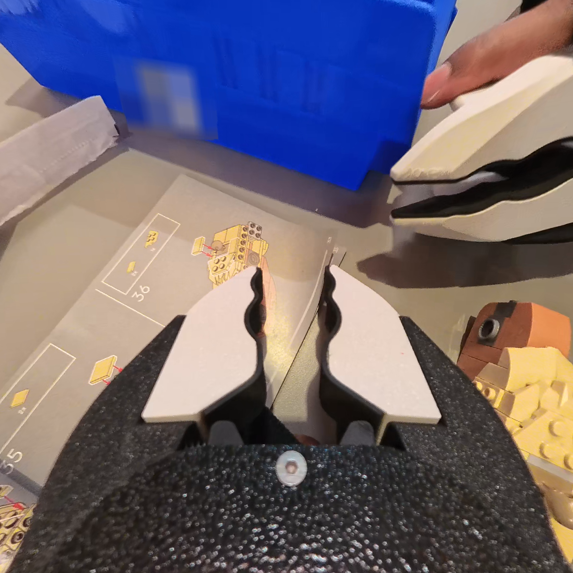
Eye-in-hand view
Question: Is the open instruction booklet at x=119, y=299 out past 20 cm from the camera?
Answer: No

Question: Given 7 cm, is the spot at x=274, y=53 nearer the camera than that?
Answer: No

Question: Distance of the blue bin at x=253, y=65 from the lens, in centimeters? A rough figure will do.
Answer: 13 cm

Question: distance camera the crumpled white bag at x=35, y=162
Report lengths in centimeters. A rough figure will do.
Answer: 17 cm

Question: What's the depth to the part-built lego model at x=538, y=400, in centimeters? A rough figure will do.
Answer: 9 cm

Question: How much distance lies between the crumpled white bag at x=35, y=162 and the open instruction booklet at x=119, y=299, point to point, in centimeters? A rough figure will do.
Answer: 10 cm

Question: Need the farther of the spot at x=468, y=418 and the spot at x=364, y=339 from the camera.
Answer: The spot at x=364, y=339

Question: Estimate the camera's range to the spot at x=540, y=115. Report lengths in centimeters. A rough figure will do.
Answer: 8 cm

